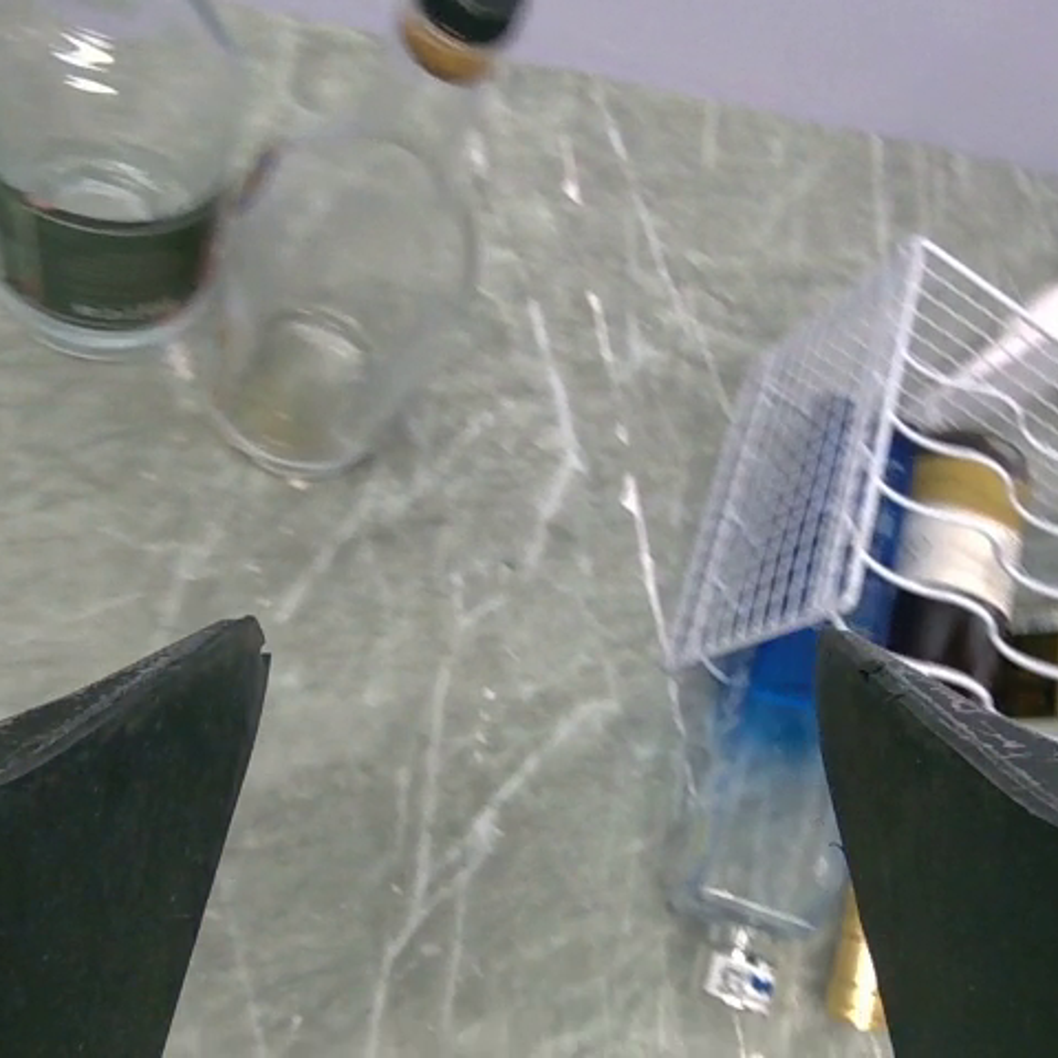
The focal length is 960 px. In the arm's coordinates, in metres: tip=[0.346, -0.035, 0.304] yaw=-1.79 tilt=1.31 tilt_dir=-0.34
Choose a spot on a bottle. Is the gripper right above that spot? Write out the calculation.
Bottle: at (100, 78)
Going straight down, the gripper lands at: (267, 821)
Gap right in the image ≈ -0.101 m
Gap up in the image ≈ 0.206 m
Image right, in the arm's axes = (cos(yaw), sin(yaw)) = (cos(-1.79), sin(-1.79)) = (-0.217, -0.976)
Image up, in the arm's axes = (-sin(yaw), cos(yaw)) = (0.976, -0.217)
Move = gap right · image right + gap up · image up = -0.101 · (-0.217, -0.976) + 0.206 · (0.976, -0.217) = (0.223, 0.054) m
Goal = tip + move = (0.346, -0.035) + (0.223, 0.054) = (0.569, 0.019) m
Length of the move = √(0.223² + 0.054²) = 0.229 m
Lined up (within 0.02 m)? 0.229 ≥ 0.02, so no
